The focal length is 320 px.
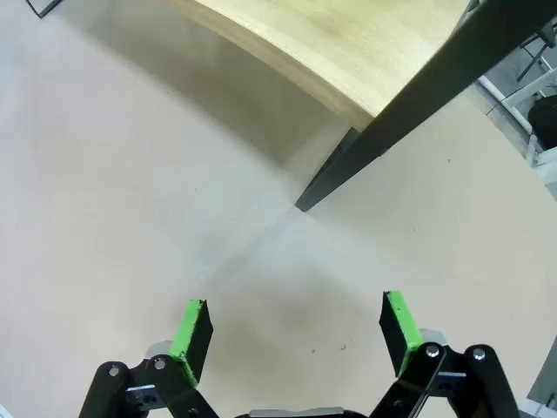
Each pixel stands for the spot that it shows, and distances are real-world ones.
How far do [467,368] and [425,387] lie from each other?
0.062ft

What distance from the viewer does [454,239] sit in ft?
0.87

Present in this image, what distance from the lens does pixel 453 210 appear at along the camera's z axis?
0.27 m

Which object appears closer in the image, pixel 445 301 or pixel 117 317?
pixel 117 317

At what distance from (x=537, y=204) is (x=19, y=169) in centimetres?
57.3

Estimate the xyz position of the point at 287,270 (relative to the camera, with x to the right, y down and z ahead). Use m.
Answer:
(0.007, 0.044, 0.247)

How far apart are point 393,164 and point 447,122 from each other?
88mm

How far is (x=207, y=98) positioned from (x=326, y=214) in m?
0.14

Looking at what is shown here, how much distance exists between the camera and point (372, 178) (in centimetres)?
26.5

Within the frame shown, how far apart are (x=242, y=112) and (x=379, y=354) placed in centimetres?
24.3

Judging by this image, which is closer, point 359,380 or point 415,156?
point 359,380

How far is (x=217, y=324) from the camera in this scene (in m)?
0.24

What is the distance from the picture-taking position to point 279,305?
24.3 cm

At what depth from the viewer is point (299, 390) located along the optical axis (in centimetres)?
23.5

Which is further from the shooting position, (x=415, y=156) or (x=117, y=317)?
(x=415, y=156)

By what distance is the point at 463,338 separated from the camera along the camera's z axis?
0.25 m

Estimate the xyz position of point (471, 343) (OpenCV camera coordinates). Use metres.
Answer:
(0.193, 0.130, 0.255)

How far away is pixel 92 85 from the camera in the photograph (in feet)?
0.81

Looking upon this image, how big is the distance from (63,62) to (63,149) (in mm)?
105

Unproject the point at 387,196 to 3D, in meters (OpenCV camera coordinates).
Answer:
(0.096, -0.016, 0.264)

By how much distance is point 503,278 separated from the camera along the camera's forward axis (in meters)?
0.27
